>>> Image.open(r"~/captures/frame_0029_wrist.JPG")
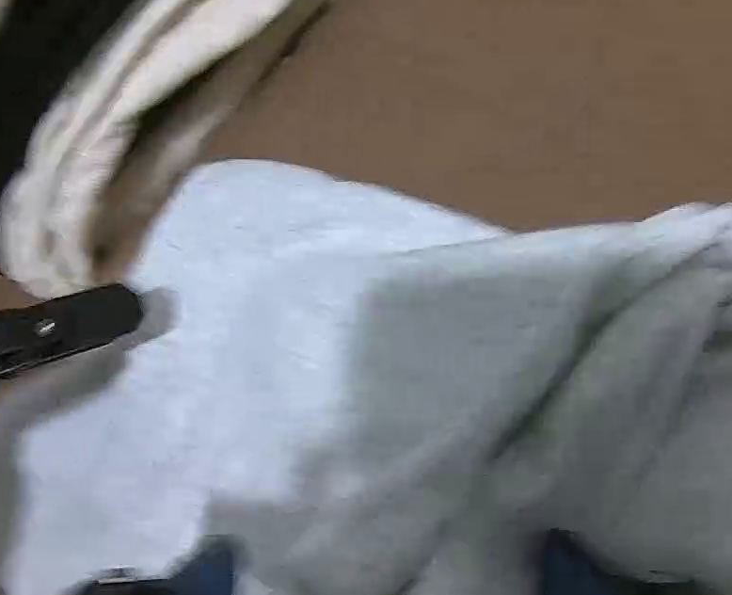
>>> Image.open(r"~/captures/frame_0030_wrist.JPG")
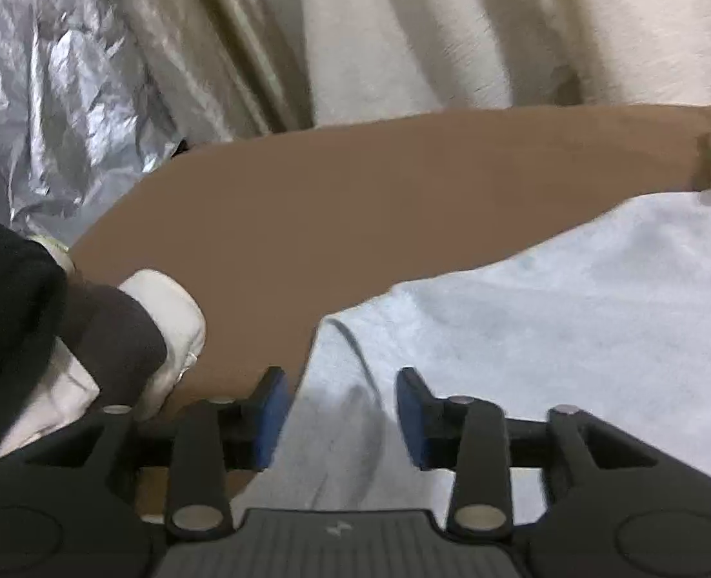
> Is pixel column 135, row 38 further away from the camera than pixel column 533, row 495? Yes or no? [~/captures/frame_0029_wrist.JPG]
yes
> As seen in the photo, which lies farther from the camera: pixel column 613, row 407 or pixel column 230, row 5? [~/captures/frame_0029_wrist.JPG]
pixel column 230, row 5
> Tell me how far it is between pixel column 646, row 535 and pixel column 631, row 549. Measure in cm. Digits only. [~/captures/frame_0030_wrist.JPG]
0.4
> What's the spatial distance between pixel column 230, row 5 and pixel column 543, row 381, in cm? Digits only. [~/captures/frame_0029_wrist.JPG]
21.7
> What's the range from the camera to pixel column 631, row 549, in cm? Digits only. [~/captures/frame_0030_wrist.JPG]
5.0
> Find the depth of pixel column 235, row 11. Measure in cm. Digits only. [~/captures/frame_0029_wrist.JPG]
28.0
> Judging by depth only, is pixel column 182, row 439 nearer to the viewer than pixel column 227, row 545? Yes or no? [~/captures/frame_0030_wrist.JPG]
no
